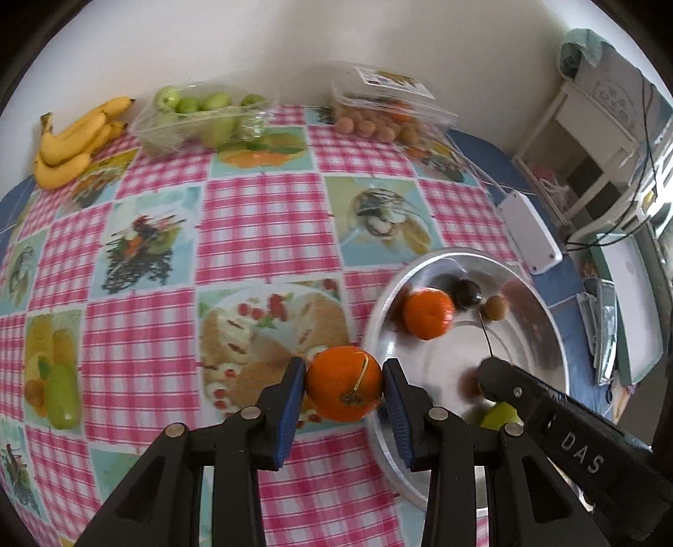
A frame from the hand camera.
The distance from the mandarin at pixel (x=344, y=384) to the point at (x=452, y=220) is 9.7 in.
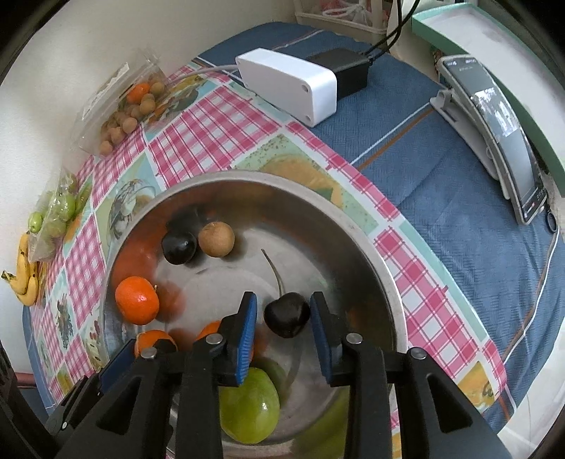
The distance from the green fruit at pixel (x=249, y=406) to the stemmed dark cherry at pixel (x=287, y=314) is 2.4 in.
